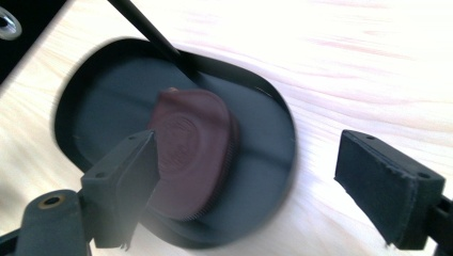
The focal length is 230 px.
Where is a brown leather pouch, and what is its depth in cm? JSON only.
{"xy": [193, 124], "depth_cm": 20.0}
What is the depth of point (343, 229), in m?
0.16
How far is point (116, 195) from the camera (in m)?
0.06
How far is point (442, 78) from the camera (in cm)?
16.9
